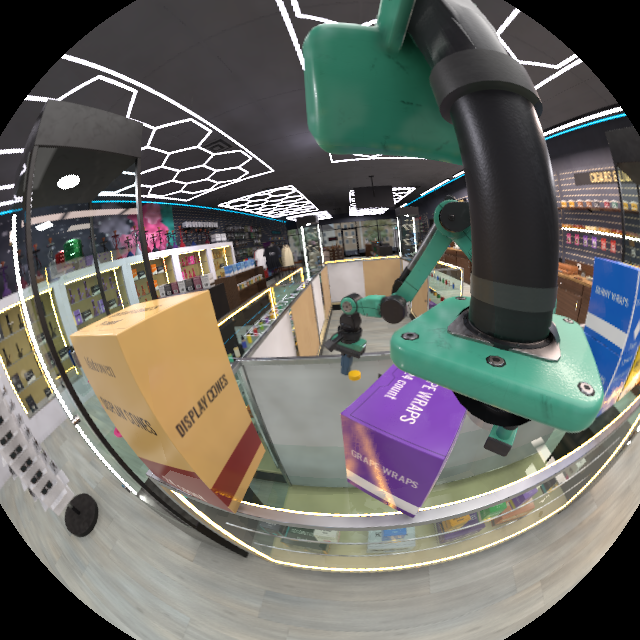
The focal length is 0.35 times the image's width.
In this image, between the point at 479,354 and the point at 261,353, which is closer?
the point at 479,354

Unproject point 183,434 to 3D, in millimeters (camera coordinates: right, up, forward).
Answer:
(-145, -122, 184)

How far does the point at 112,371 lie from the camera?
0.492 ft

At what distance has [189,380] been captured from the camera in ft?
0.68

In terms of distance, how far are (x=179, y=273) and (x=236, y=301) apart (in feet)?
6.37

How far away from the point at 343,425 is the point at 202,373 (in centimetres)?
17.3

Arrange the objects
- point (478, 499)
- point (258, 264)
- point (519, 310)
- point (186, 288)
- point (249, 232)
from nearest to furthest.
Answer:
point (519, 310) → point (478, 499) → point (186, 288) → point (258, 264) → point (249, 232)

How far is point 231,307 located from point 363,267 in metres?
2.62

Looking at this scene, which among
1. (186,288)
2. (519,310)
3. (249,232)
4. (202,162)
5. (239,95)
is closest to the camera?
(519,310)

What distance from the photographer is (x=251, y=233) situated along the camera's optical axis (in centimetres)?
916.8

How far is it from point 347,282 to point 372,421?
4.08 meters

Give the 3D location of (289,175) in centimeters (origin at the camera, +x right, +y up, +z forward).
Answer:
(-79.2, 375.4, 490.2)

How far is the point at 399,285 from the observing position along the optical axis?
1.408 ft

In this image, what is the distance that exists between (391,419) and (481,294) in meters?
0.19

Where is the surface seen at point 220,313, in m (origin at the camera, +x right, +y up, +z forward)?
(-1.203, 0.079, 2.506)

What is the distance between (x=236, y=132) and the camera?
2.27 meters

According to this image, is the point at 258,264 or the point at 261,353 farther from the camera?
the point at 258,264

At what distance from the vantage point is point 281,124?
2.33 m

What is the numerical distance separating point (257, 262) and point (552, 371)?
819.0 cm

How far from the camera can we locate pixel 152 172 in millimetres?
2494

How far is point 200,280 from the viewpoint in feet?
7.82

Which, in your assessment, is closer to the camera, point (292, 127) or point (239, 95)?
point (239, 95)

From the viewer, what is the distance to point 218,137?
226.2cm
